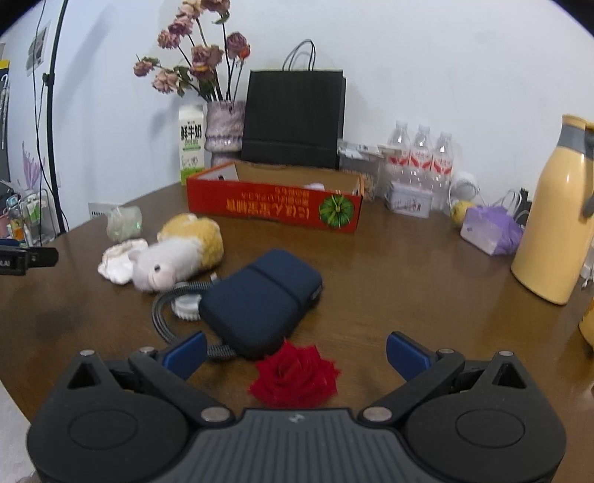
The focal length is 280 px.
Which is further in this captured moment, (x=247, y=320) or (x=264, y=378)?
(x=247, y=320)

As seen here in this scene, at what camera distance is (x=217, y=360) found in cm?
21.1

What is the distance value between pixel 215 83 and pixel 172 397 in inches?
30.01

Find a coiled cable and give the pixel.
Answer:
[159, 314]

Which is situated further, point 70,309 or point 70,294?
point 70,294

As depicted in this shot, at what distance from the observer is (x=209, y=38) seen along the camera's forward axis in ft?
2.073

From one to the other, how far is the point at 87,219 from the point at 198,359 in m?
1.551

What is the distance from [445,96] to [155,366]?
0.824 metres

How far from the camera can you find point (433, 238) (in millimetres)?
492

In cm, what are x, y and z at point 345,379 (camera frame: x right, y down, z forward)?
(3.8, 8.9, 20.6)

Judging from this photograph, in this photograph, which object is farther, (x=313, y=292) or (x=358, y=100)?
(x=358, y=100)

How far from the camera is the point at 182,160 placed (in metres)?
0.683

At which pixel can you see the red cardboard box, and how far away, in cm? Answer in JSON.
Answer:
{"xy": [274, 204], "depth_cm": 46.9}

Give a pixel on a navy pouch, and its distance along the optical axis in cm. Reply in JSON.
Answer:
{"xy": [259, 301], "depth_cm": 22.6}

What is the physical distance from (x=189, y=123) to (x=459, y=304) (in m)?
0.748

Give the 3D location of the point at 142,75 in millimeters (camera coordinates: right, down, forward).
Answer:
(-466, -577, 574)

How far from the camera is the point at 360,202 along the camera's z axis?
0.438 meters

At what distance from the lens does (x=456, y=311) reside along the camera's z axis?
0.292 metres

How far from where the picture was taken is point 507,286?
1.155 feet

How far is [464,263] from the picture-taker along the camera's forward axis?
1.342ft

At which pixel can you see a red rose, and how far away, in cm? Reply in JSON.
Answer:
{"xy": [294, 375], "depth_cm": 17.0}
